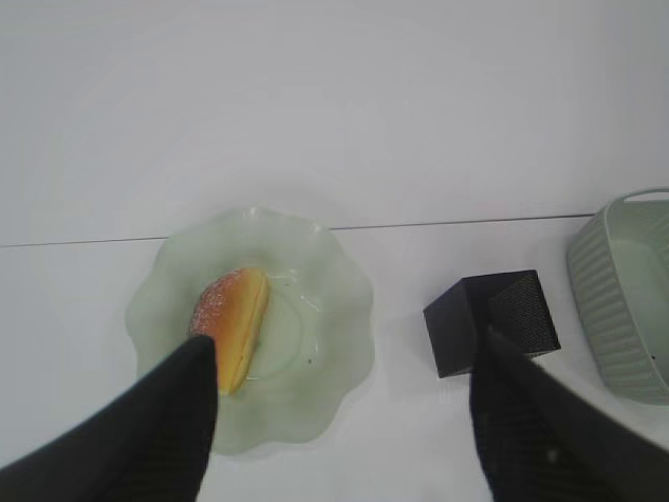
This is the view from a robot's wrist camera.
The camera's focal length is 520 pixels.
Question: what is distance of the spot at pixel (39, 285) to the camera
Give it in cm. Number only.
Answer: 50.1

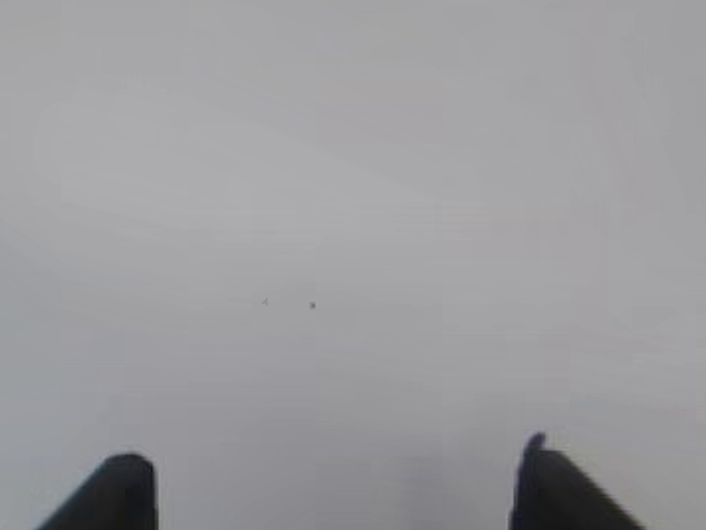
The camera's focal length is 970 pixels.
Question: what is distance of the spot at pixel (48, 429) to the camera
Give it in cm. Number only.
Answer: 30.4

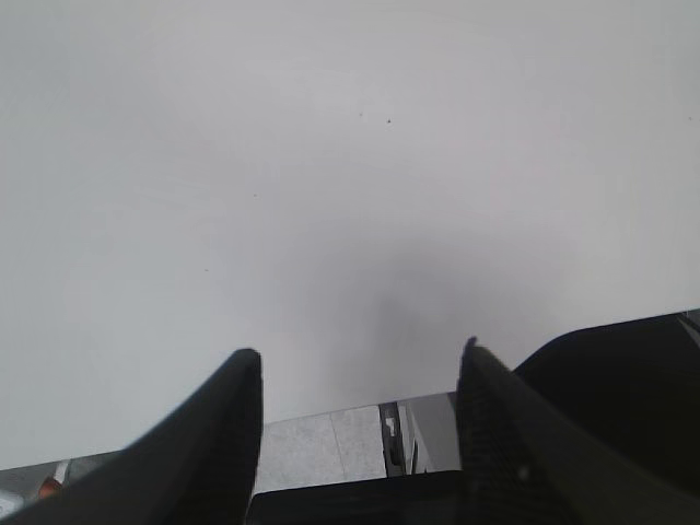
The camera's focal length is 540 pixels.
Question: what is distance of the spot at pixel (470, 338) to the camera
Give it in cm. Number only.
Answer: 30.2

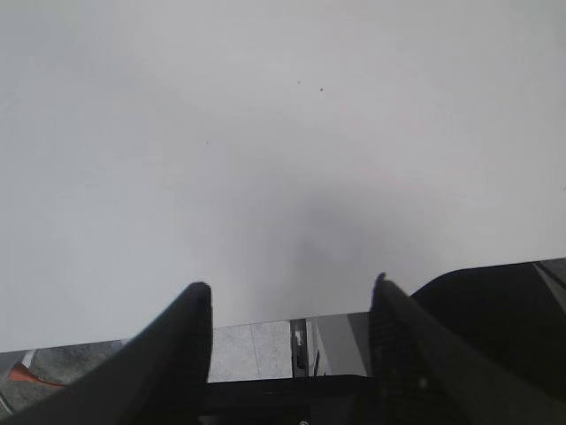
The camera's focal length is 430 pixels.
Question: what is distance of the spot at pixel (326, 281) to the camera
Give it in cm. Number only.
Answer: 30.7

